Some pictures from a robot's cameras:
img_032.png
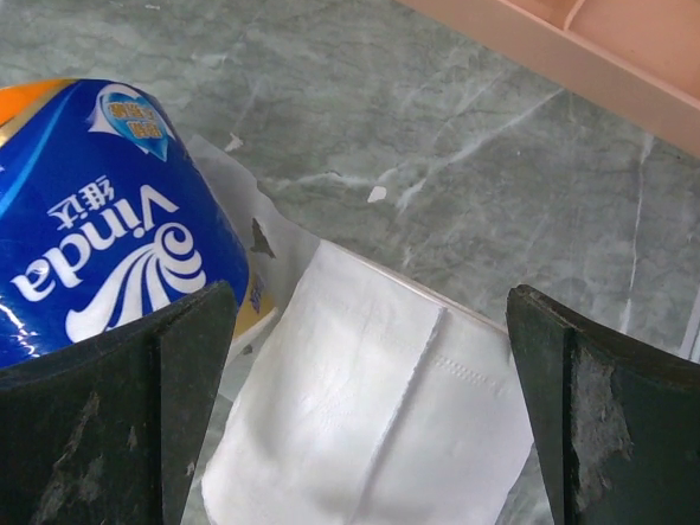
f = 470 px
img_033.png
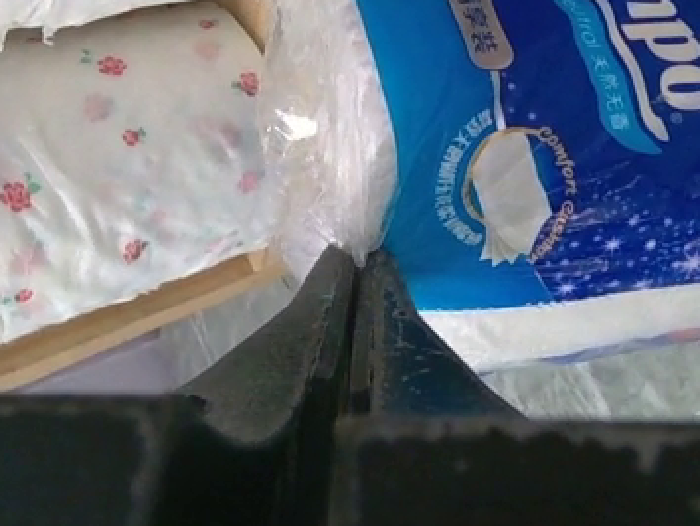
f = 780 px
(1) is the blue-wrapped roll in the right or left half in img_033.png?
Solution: right
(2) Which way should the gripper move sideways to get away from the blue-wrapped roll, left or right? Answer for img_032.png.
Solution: right
